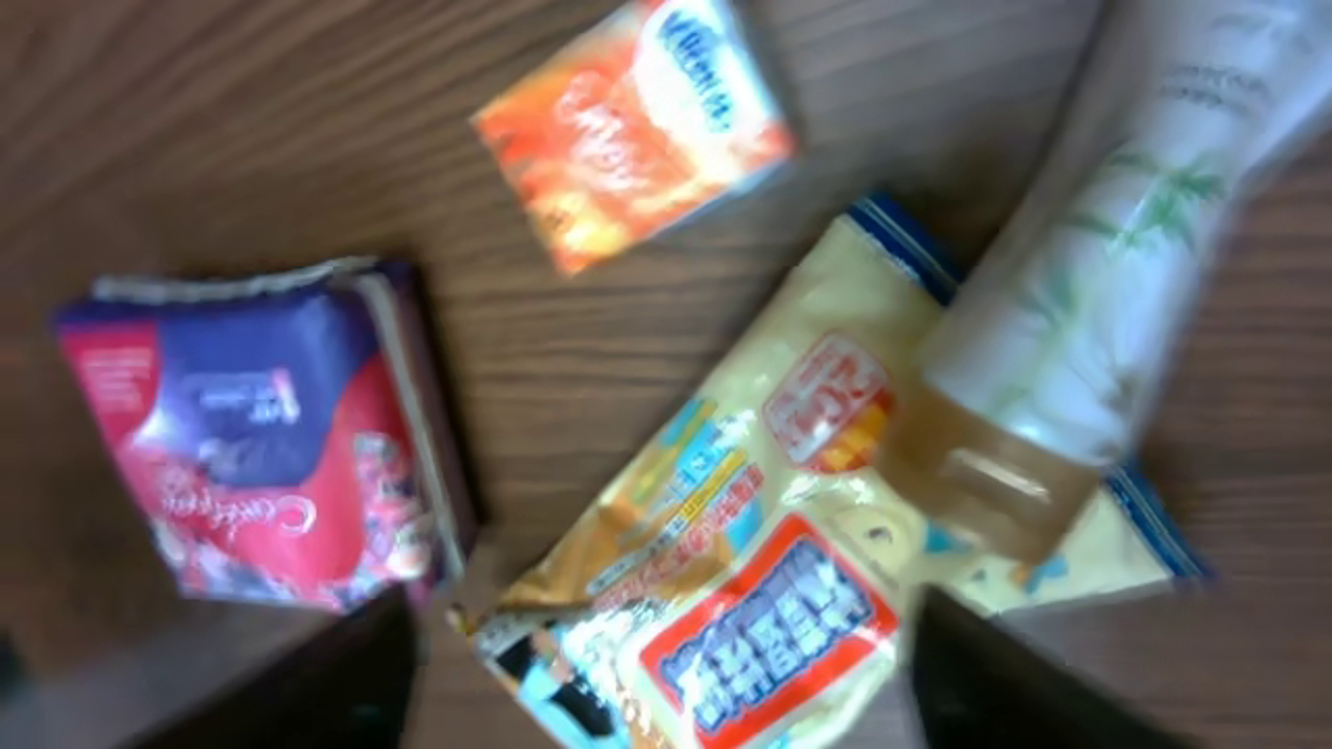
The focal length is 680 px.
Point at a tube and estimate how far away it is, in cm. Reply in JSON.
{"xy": [1204, 90], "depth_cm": 11.6}
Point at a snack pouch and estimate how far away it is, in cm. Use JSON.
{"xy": [635, 132], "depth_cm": 17.3}
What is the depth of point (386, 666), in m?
0.085
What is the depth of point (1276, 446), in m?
0.177
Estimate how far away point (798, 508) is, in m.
0.197
